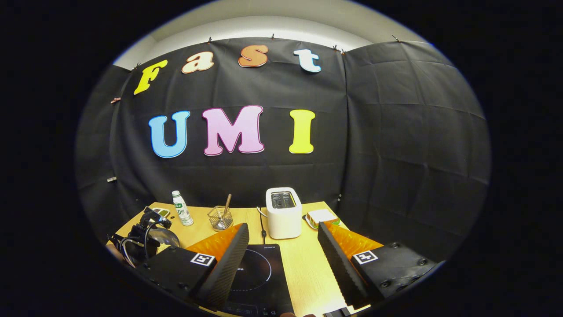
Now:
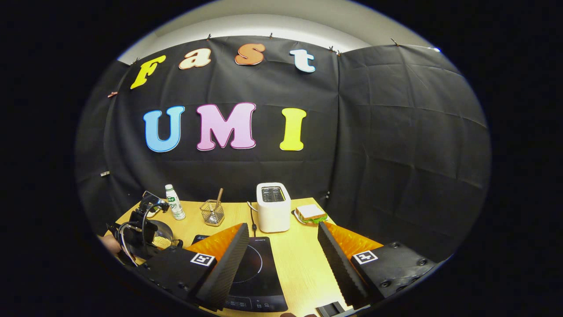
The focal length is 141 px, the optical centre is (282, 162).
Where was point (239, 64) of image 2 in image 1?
[243, 67]
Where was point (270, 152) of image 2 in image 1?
[280, 155]
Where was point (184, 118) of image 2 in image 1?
[190, 123]
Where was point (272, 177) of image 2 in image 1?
[282, 182]
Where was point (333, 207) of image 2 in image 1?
[345, 211]
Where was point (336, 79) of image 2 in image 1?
[343, 78]
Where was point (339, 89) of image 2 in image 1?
[347, 89]
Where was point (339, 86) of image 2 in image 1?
[347, 85]
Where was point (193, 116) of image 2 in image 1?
[199, 121]
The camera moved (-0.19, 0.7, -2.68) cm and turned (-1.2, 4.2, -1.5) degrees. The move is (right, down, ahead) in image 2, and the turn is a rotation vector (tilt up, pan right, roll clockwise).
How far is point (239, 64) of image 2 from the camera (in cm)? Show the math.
In image 1: (243, 67)
Lens distortion: too large to triangulate
Depth ≈ 75.0 cm
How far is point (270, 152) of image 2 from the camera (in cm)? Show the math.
In image 1: (280, 155)
Lens distortion: small
With the camera's turn undone = (280, 155) rotated by (1.2, -4.2, 1.5) degrees = (270, 152)
Shift in x = 270 - 270 = 0 px, too small to triangulate
Depth ≈ 93.1 cm
